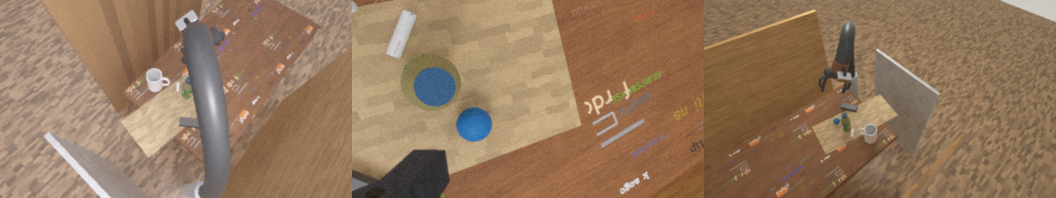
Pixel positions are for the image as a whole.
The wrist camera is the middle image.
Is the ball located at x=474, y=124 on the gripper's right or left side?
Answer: left
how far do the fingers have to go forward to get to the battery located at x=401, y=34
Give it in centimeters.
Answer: roughly 26.6 centimeters
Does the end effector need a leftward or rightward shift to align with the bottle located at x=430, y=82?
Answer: left
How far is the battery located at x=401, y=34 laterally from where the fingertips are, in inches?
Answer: left 7.2 inches
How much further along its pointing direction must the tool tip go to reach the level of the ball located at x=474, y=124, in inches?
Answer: roughly 9.9 inches
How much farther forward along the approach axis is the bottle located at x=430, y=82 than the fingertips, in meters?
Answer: roughly 0.152 meters
